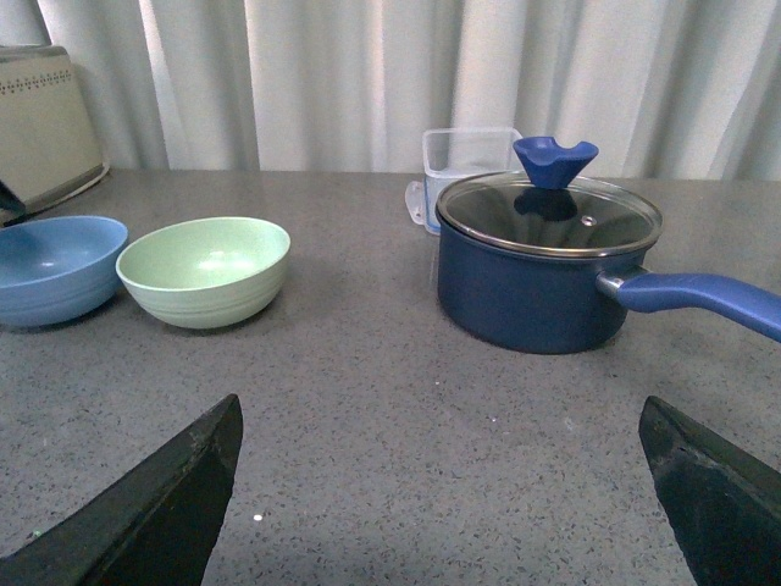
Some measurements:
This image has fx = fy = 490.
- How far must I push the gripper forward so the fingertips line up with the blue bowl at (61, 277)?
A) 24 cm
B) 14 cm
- A
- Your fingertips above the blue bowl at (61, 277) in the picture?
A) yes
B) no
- B
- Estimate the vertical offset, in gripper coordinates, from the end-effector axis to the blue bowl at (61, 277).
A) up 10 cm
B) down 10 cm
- B
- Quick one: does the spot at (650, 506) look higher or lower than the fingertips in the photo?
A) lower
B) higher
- A
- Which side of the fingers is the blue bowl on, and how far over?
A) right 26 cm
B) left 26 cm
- B
